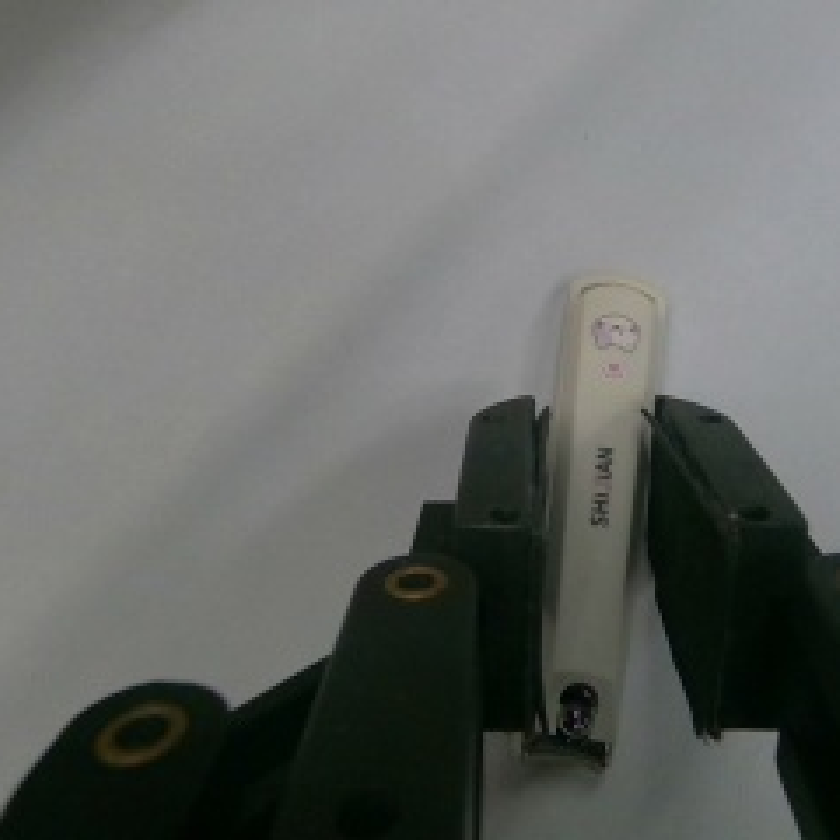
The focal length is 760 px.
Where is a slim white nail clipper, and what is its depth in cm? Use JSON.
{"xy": [614, 306], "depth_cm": 11.3}
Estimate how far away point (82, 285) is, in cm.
12.0
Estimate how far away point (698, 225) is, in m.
0.130
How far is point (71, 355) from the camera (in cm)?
11.6
